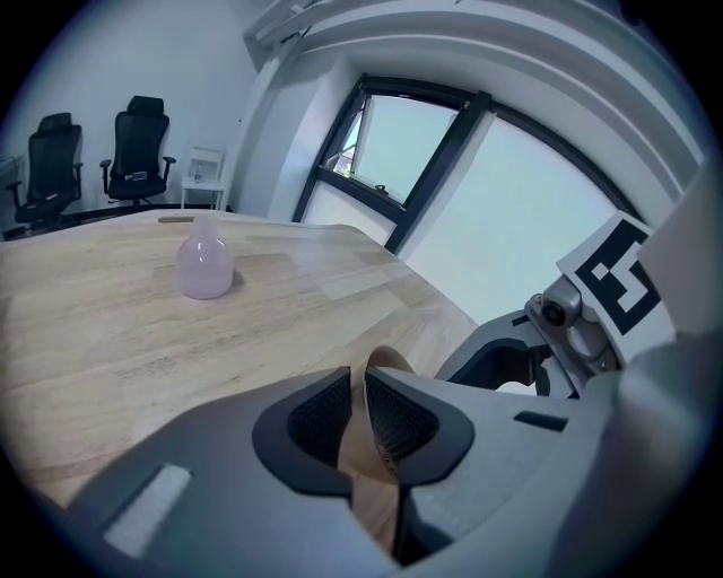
1. Out of the surface at (x=269, y=305) and the surface at (x=235, y=224), which is closer in?
The surface at (x=269, y=305).
2. I want to know how far the surface at (x=269, y=305) is from the surface at (x=444, y=177). Report lengths in centimeters.
101.9cm.
3. whats closer to the camera the surface at (x=362, y=314) or the surface at (x=340, y=344)
The surface at (x=340, y=344).
